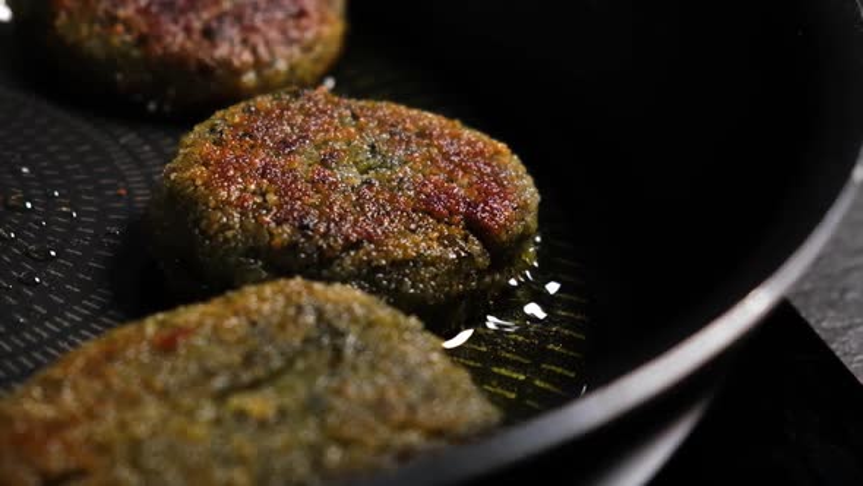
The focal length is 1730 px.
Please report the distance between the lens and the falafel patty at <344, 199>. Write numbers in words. Thirty-one centimetres.
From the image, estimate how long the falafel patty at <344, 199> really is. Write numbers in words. Seven centimetres.
